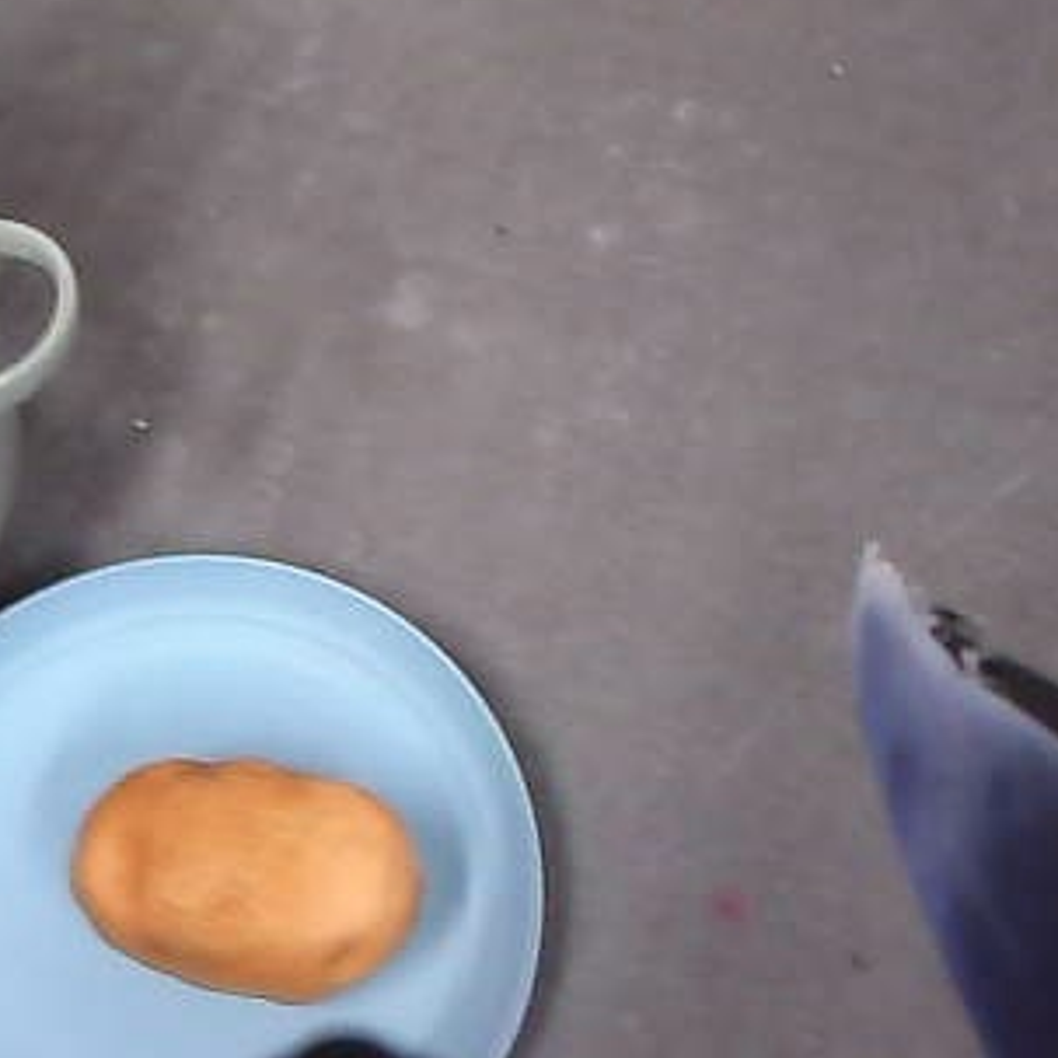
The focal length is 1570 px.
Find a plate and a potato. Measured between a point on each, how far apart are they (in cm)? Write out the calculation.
Plate: pixel (1, 1042), depth ~ 42.7 cm
Potato: pixel (260, 878), depth ~ 40.5 cm
Difference across the image ~ 8.7 cm
Depth difference = 42.7 - 40.5 = 2.2 cm
Total distance = sqrt(difference across the image**2 + depth difference**2) = sqrt(8.7**2 + 2.2**2) = 9.0 cm
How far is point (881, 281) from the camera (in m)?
0.605
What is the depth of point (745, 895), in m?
0.456
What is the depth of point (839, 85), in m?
0.677
